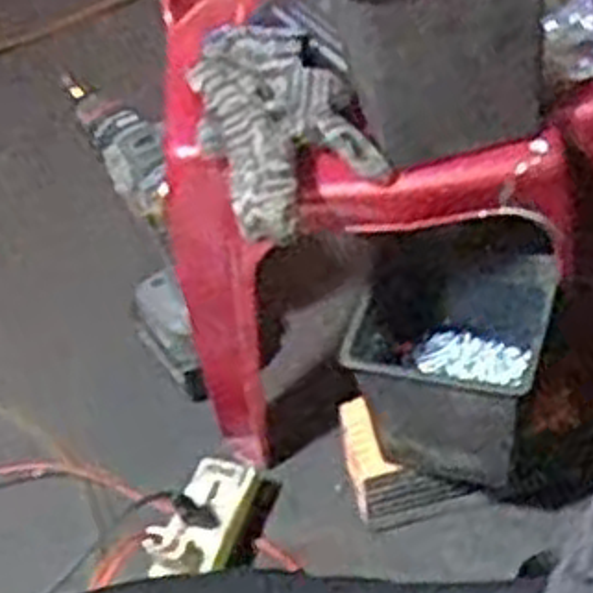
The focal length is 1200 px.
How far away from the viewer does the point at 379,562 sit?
930 mm

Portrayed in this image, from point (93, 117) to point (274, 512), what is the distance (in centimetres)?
34.7

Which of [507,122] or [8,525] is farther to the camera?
[8,525]

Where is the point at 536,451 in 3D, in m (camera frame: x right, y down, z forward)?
(0.184, 0.119, 0.918)

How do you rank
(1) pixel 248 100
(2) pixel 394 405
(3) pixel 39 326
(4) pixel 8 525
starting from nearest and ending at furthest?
(1) pixel 248 100 → (2) pixel 394 405 → (4) pixel 8 525 → (3) pixel 39 326

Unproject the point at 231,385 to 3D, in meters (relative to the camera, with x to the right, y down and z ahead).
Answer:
(-0.053, 0.073, 0.996)

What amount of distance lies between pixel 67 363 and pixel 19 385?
0.197 feet

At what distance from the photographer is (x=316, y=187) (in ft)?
2.427

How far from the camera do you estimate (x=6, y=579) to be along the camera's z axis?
982 mm

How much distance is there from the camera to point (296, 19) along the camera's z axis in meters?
0.857

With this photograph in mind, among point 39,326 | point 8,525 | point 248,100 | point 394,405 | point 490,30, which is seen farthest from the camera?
point 39,326

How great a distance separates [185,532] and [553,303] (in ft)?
1.043

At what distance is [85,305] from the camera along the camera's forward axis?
4.629 ft

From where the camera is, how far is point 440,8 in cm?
67.8

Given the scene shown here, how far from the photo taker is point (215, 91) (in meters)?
0.814

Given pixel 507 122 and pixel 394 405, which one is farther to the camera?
pixel 394 405

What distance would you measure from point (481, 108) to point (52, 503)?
1.627ft

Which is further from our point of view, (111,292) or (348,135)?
(111,292)

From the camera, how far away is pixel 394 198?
0.754m

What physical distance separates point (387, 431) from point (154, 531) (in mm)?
183

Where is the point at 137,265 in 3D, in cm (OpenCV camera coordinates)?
(-18.7, -3.7, 142.5)

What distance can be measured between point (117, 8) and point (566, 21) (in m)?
0.925

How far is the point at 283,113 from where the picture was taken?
76.2cm
